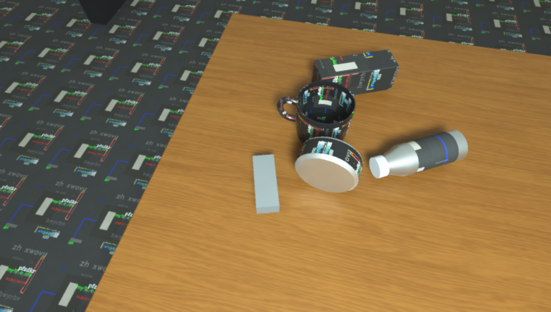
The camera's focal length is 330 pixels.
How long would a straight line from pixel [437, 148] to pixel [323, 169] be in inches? 6.6
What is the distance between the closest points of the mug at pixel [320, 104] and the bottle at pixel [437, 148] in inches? 2.0
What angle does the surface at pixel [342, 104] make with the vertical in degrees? 3
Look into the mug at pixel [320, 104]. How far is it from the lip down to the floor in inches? 2.6
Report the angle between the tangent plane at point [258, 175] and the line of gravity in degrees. 90
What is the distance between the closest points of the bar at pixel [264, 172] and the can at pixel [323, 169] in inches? 1.1
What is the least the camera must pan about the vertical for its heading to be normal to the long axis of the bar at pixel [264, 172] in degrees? 84
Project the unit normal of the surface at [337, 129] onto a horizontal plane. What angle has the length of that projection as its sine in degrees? 89
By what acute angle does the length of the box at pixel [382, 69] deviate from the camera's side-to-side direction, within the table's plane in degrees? 12
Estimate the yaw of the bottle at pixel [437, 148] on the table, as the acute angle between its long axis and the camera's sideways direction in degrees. 18
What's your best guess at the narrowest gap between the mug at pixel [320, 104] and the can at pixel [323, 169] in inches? 1.1
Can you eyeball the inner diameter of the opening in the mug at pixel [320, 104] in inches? 3.2
